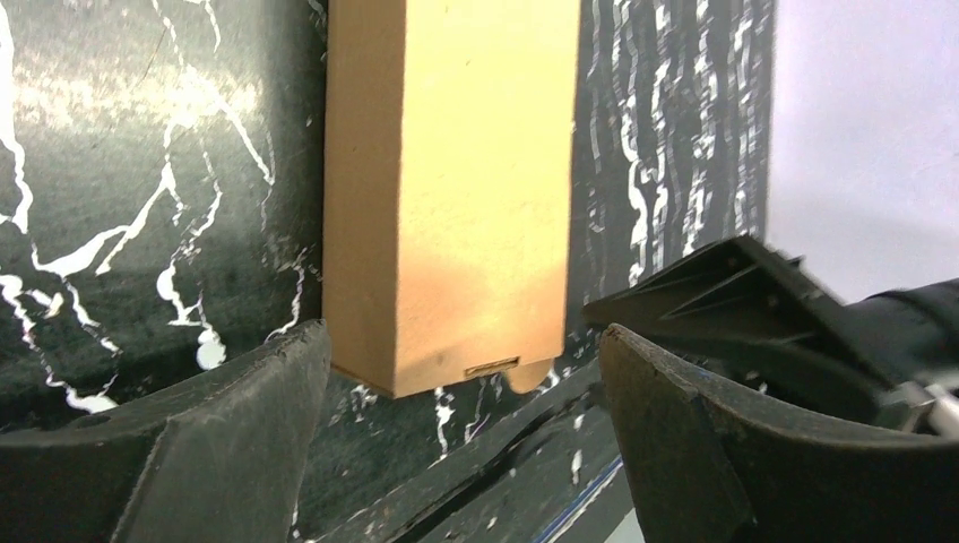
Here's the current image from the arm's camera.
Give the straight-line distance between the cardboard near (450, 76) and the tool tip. roughly 3.2 inches
